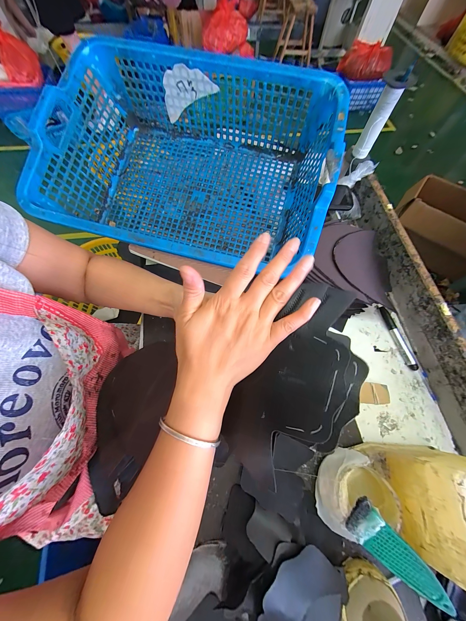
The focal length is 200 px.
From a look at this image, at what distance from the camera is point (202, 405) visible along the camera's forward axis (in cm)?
17.6

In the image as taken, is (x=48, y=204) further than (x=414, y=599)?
Yes

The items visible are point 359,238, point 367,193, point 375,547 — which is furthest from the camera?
point 367,193

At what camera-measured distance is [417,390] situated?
1.226 ft

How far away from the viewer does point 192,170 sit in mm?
468

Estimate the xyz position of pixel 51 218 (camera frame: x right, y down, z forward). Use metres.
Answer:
(-0.288, -0.146, 0.324)

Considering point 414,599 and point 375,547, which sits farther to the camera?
point 414,599

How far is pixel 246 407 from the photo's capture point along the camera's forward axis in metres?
0.199

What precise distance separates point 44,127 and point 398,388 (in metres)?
0.775

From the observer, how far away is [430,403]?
36.7 cm

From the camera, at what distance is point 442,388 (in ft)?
1.169

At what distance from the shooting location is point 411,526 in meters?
0.243

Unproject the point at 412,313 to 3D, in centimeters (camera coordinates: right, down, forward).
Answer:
(35.5, 0.6, 40.2)

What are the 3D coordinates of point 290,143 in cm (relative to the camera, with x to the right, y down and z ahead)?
(12.4, -36.4, 44.1)

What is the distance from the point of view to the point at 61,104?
1.184 ft

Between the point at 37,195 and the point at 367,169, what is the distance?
0.671 meters

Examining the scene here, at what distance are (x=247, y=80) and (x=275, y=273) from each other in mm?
415

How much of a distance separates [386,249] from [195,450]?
527 millimetres

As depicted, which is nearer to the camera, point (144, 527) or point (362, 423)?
point (144, 527)

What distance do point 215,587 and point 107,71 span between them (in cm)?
86.0

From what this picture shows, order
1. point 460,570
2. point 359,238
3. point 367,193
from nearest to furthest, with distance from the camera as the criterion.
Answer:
1. point 460,570
2. point 359,238
3. point 367,193

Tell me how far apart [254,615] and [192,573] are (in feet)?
0.268

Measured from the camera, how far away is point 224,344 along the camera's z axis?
183mm
